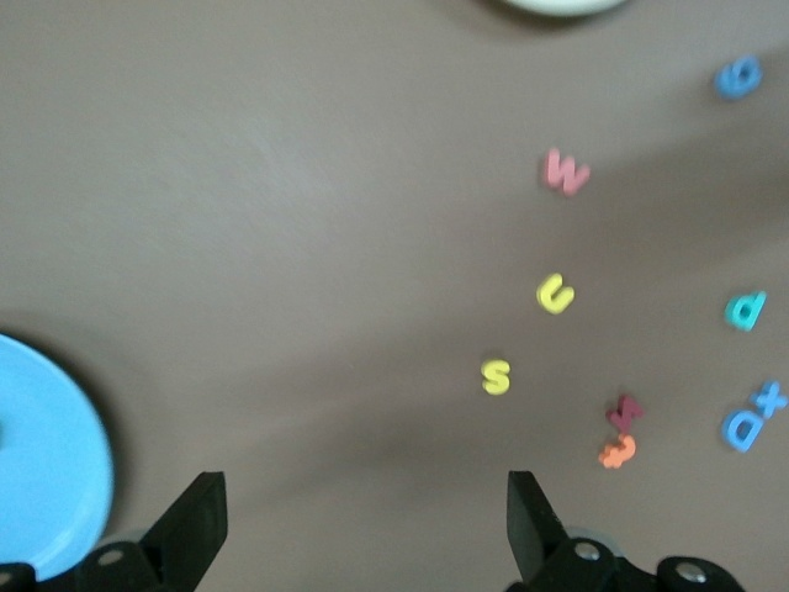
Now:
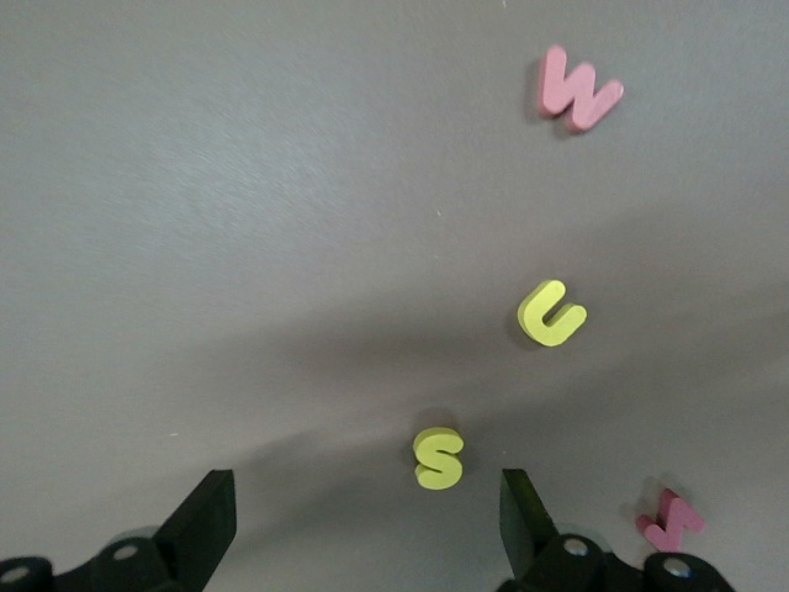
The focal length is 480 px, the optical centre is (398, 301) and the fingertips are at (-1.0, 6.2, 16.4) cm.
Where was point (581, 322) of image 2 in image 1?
[571, 298]
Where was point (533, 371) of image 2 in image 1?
[546, 329]
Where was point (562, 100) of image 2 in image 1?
[558, 180]
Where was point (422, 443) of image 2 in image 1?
[486, 367]
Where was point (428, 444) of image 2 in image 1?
[490, 367]
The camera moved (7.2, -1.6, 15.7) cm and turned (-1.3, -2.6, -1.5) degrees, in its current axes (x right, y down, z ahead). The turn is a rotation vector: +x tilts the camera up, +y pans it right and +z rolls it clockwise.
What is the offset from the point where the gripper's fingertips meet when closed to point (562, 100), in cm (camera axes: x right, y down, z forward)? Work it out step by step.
Match in image 1: (558, 180)
Lens distortion: small
Without the rotation = (558, 180) rotated by (1.3, 2.6, 1.5) degrees = (587, 171)
Disparity in y = 171 - 100 = 71 px
Pixels from centre = 171 - 301 = -130 px
Depth = (focal length * move down - pixels from centre * move ahead) / disparity = (480 * (-1.6) - (-130) * 15.7) / 71 = (-768 - (-2041)) / 71 = 1273 / 71 = 17.9 cm
Right of the camera = (x - centre x) * depth / focal length = (562 - 398) * 17.9 / 480 = 6.1 cm
Down from the camera = (y - centre y) * depth / focal length = (100 - 301) * 17.9 / 480 = -7.5 cm
From the fingertips = (right, down, depth) - fingertips = (6.1, -7.5, 17.9) - (-1.0, 6.2, 16.4) = (7.1, -13.7, 1.5) cm
Would closing now pinch that exact spot? no
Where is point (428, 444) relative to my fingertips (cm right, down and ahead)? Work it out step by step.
Match in image 1: (490, 367)
Lens distortion: small
Without the rotation = (490, 367) rotated by (1.3, 2.6, 1.5) degrees = (511, 359)
Disparity in y = 359 - 444 = -85 px
Pixels from centre = 359 - 301 = 58 px
Depth = (focal length * move down - pixels from centre * move ahead) / disparity = (480 * (-1.6) - 58 * 15.7) / (-85) = (-768 - 910.6) / (-85) = -1678.6 / (-85) = 19.7 cm
Right of the camera = (x - centre x) * depth / focal length = (428 - 398) * 19.7 / 480 = 1.2 cm
Down from the camera = (y - centre y) * depth / focal length = (444 - 301) * 19.7 / 480 = 5.9 cm
From the fingertips = (right, down, depth) - fingertips = (1.2, 5.9, 19.7) - (-1.0, 6.2, 16.4) = (2.2, -0.3, 3.3) cm
Would closing now pinch that exact spot? no
